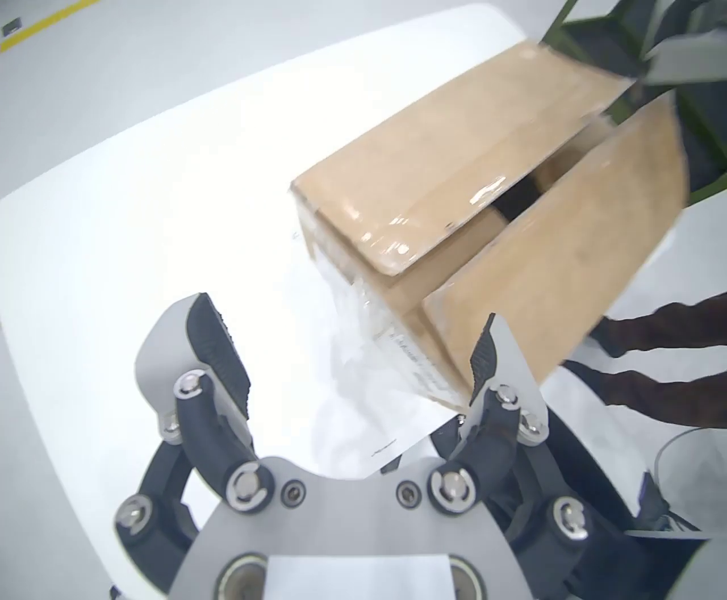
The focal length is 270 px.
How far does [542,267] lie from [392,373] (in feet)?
0.691

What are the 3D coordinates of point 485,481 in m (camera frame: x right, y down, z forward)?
(0.031, 0.041, 0.061)

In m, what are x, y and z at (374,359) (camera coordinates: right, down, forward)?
(0.028, 0.074, 0.351)

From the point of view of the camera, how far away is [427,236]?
0.194m

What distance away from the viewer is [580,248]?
0.682 ft

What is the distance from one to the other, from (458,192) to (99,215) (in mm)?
471

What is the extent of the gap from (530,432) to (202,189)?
1.492 feet

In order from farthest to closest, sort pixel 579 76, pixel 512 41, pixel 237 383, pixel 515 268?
pixel 512 41, pixel 579 76, pixel 515 268, pixel 237 383

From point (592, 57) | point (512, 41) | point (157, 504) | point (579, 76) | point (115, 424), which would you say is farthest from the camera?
point (592, 57)

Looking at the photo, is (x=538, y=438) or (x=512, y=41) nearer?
(x=538, y=438)

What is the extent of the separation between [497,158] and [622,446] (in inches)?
32.07

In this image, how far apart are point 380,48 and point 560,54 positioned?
72.8 centimetres

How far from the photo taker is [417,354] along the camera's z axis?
0.221 metres

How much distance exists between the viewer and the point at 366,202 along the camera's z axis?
0.207m

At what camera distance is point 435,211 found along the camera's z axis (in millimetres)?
201

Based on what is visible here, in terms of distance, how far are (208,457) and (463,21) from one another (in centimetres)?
75.8

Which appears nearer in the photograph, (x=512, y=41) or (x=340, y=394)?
(x=340, y=394)

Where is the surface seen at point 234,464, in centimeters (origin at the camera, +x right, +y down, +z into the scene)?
(-2.8, 3.8, 6.3)

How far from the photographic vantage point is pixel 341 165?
0.714 ft

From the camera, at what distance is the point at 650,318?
0.796 metres

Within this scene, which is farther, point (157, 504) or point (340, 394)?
point (340, 394)

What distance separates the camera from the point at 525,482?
2.90 inches

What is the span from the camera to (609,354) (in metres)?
0.976
